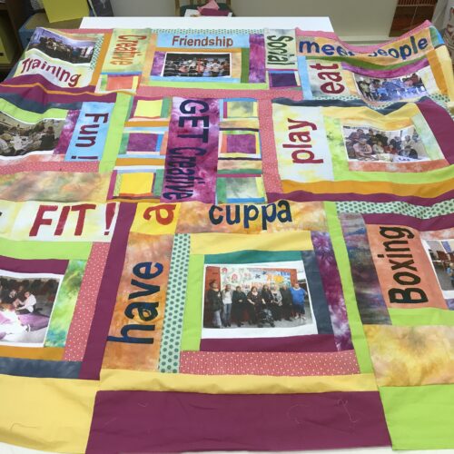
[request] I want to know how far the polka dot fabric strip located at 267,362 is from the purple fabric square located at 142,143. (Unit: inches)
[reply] Approximately 27.4in
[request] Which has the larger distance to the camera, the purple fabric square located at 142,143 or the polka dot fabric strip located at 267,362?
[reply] The purple fabric square
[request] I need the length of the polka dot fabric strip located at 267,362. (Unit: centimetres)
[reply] Approximately 35.7cm
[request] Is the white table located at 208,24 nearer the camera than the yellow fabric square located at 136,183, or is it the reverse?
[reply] The yellow fabric square
